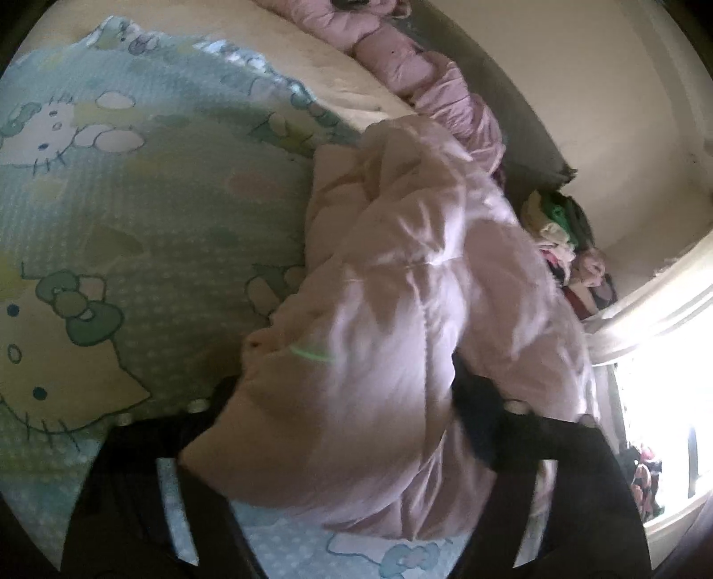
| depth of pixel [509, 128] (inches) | 53.1 |
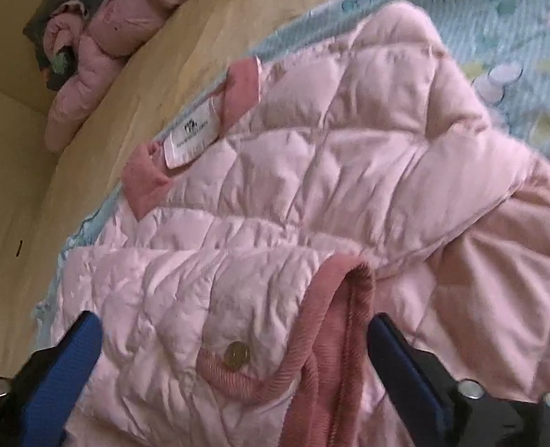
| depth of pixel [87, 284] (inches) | 12.8 |
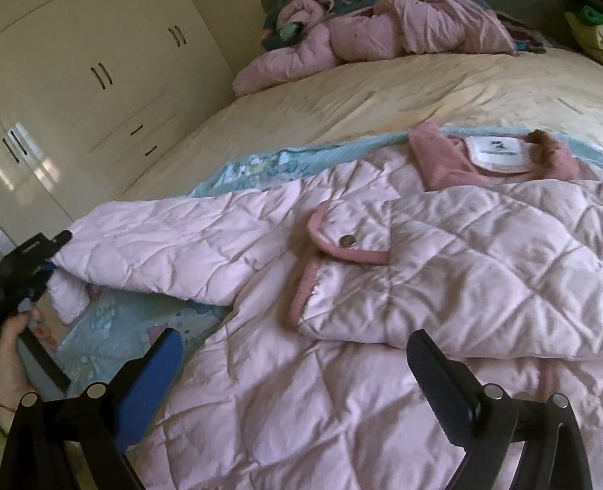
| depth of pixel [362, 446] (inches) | 5.3 |
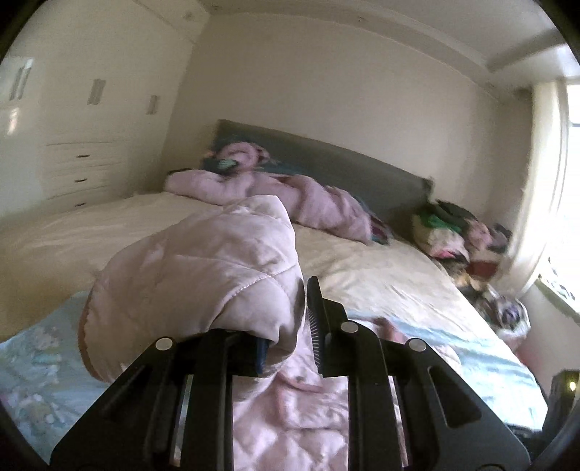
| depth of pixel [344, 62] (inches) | 69.6 |
